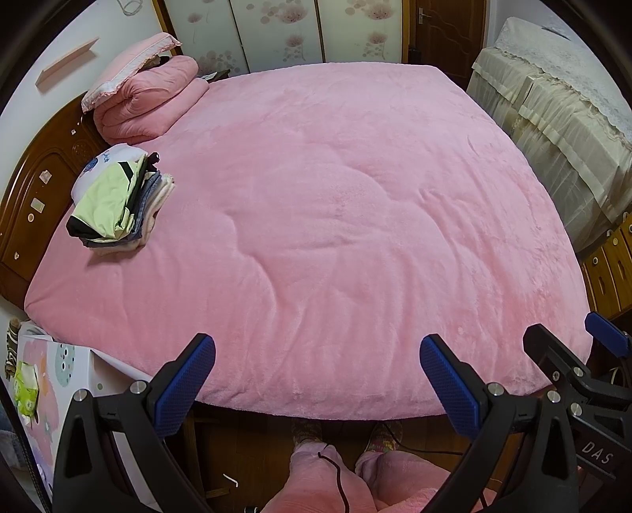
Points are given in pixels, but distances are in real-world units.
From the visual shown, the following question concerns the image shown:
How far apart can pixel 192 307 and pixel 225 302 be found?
77 mm

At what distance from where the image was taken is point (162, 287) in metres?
0.478

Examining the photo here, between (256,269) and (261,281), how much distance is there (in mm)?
31

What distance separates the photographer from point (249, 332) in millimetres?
413

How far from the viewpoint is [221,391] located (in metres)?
0.385

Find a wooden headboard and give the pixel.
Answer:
(36, 197)

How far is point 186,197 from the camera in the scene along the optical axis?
619 mm

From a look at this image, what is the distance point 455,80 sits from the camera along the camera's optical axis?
5.841 feet

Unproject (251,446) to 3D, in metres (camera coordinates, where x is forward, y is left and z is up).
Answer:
(0.796, 0.260, -0.748)

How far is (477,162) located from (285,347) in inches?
28.12

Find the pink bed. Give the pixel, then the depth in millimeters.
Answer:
(336, 217), 509 millimeters

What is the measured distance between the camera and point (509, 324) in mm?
350

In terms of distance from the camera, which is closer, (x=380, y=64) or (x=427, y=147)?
(x=427, y=147)

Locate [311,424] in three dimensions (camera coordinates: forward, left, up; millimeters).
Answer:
(721, 11, -544)

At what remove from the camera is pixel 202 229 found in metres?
0.545

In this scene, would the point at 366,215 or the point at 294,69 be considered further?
the point at 294,69

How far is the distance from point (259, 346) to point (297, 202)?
0.325m

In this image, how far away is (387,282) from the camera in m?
0.426

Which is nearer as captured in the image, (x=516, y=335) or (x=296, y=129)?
(x=516, y=335)
